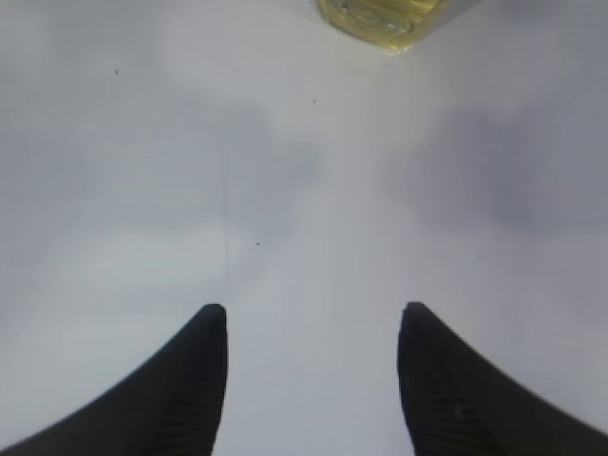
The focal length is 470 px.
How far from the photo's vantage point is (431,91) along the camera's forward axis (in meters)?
0.247

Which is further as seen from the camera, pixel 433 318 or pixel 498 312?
pixel 498 312

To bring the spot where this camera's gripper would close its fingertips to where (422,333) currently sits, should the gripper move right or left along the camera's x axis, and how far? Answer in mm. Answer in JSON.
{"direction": "right", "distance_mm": 23}

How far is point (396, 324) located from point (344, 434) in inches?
2.60

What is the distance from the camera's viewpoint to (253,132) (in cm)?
24.7

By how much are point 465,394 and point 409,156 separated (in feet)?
0.601

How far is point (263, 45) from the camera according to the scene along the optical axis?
9.66 inches

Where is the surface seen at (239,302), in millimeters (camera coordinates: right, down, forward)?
(-35, 48, 251)

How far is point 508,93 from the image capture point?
0.248 meters

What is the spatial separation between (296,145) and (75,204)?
0.121 metres

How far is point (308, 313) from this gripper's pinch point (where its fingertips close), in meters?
0.133

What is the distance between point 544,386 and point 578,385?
1.8 centimetres

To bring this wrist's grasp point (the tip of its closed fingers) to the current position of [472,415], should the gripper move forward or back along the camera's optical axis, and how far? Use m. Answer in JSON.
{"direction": "back", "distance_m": 0.047}

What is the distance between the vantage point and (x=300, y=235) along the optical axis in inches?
9.85

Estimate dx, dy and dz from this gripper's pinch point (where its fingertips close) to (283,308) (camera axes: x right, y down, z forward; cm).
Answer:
(-1.3, 2.0, 13.1)

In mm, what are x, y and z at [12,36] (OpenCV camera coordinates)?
(-151, -91, 243)

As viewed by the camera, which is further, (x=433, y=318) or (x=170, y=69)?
(x=170, y=69)

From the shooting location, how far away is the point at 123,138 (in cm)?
24.7

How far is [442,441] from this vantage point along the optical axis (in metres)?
0.089

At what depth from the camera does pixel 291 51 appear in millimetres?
246

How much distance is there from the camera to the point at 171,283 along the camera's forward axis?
0.250m

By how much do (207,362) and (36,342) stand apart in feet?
0.651

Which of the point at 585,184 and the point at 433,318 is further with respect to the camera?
the point at 585,184

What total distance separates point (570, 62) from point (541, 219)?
0.084 meters

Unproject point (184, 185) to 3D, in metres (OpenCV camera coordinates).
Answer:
(-0.063, -0.014, 0.248)
